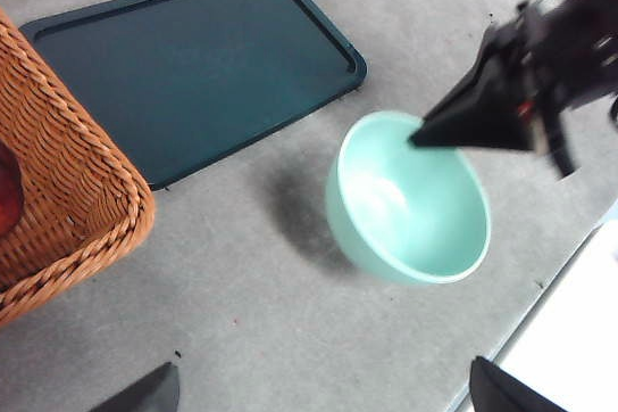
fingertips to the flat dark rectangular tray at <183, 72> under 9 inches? No
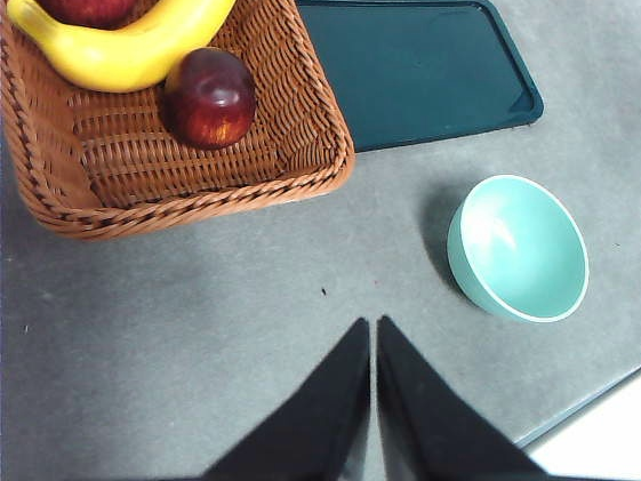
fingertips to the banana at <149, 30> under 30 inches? Yes
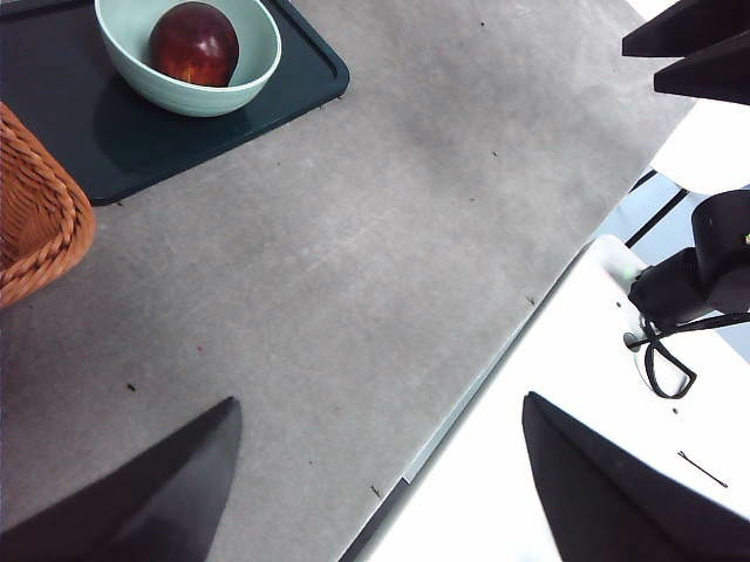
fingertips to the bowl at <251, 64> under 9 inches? No
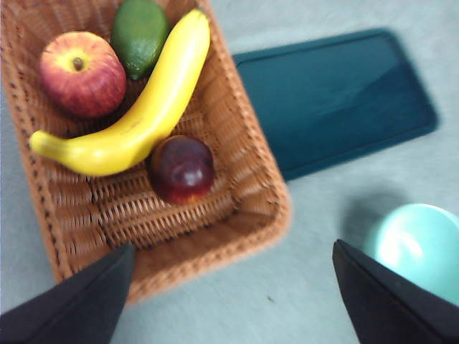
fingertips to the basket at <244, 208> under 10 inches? Yes
